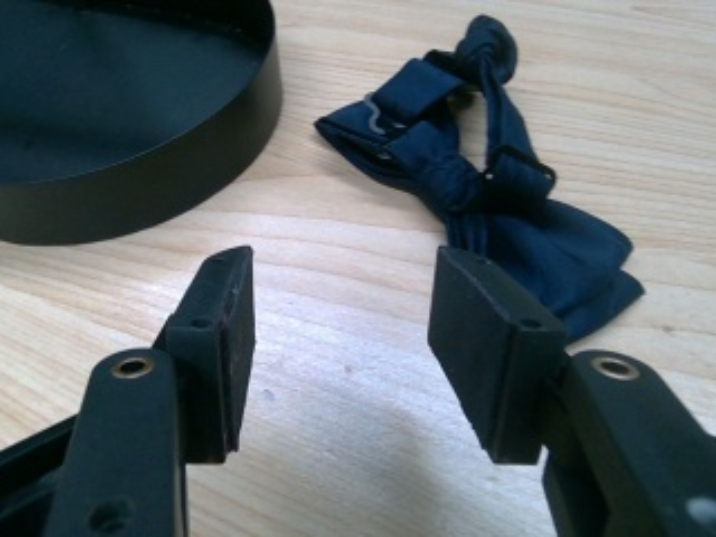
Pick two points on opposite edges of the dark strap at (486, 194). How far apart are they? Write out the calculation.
Physical size: about 10.4 cm
Opposite edges: (403, 65), (577, 336)
Size in the image = sqrt((577 - 403)^2 + (336 - 65)^2) = 322 px
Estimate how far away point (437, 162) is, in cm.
15.4
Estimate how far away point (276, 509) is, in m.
0.115
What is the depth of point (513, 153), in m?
0.129
